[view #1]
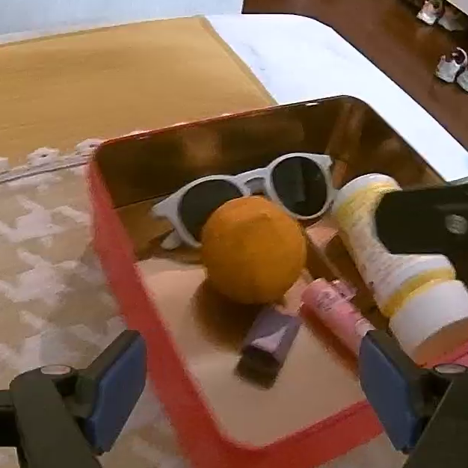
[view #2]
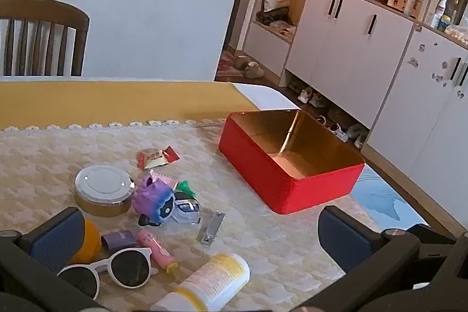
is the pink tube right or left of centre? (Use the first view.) right
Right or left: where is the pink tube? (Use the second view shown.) left
